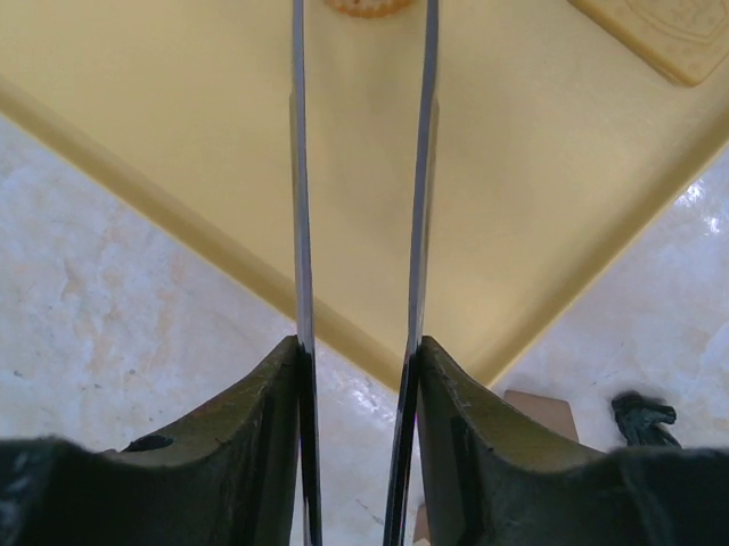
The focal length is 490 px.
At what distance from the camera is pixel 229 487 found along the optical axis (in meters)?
0.063

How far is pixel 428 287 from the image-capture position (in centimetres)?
22.3

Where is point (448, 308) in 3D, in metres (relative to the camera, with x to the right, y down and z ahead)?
(0.038, 0.016, 0.224)

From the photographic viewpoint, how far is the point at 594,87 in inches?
7.12

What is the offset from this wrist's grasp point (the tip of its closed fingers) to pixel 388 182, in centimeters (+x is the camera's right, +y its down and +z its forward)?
(1.1, -6.0, 6.1)

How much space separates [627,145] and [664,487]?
0.185 m

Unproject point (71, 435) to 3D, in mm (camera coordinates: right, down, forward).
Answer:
(-186, 103, 313)

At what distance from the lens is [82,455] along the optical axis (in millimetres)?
37

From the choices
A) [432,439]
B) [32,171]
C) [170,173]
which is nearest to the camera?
[432,439]

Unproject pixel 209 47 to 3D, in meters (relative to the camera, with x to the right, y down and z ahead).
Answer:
(-0.065, -0.094, 0.206)

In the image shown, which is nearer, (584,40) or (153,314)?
(584,40)

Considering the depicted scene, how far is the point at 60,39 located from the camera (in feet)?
0.720

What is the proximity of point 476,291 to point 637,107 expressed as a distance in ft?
0.312

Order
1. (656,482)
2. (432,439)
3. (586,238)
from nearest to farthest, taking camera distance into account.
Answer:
(656,482), (432,439), (586,238)

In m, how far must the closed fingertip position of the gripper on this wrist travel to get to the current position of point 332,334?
0.092

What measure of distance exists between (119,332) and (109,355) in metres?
0.018

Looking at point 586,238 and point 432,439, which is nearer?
point 432,439

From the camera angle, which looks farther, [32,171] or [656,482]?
[32,171]

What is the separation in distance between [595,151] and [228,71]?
153mm

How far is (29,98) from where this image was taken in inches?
9.17

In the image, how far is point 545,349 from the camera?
22.4cm

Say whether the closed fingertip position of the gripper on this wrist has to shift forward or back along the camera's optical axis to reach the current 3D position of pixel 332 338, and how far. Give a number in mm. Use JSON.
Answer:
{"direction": "forward", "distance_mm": 90}

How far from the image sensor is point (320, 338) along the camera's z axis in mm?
241

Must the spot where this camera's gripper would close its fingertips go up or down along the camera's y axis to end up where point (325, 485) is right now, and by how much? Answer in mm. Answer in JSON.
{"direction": "down", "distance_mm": 100}

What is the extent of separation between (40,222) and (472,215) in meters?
0.222

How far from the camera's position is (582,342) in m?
0.218

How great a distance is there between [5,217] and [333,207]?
7.24 inches
